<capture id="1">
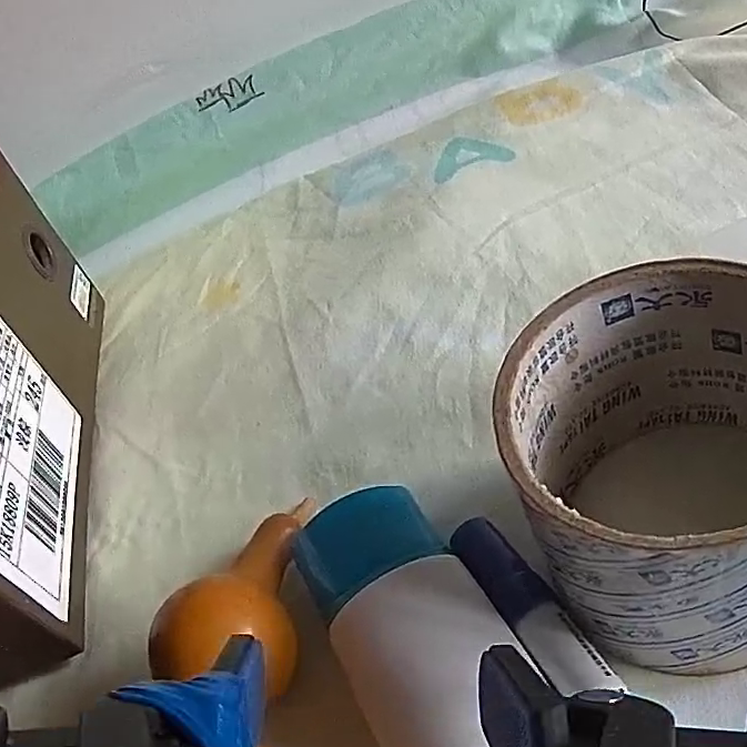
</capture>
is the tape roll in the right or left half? Right.
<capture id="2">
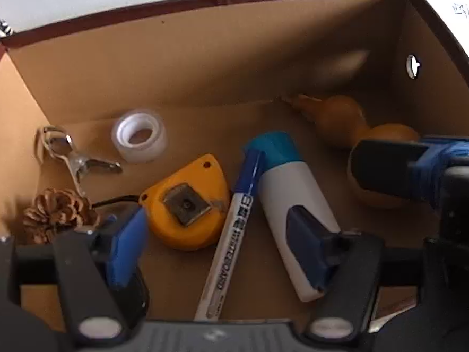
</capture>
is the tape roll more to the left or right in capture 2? Left.
